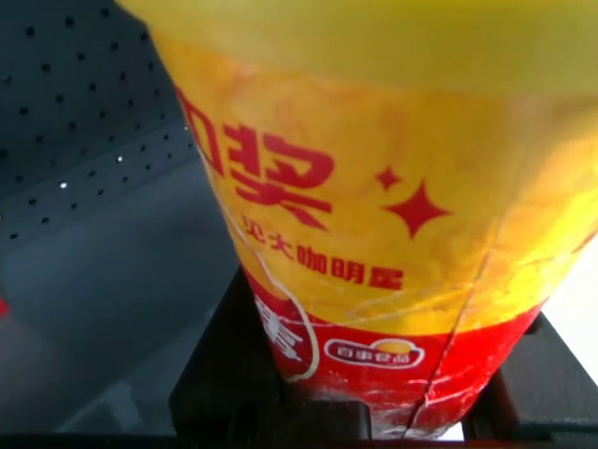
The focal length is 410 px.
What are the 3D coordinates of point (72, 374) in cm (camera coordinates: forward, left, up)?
(29.5, 15.6, -10.4)

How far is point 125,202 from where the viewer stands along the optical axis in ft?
1.30

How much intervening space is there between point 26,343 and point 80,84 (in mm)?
188

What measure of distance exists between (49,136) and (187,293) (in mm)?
153

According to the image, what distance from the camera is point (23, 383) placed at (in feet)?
0.94

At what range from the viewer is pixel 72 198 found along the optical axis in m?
0.36

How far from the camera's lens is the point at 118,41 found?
30.3 centimetres

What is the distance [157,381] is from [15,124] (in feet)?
0.65

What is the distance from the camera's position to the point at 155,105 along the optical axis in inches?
14.38

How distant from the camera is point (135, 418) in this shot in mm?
280

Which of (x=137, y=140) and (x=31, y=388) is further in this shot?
(x=137, y=140)

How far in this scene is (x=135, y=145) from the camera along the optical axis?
37.5cm

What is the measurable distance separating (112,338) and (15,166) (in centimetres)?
14.0

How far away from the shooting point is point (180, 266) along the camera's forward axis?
0.36m

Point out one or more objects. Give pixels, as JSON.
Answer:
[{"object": "large canister", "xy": [434, 225]}]

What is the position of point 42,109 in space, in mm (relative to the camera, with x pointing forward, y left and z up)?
(293, 173, 78)
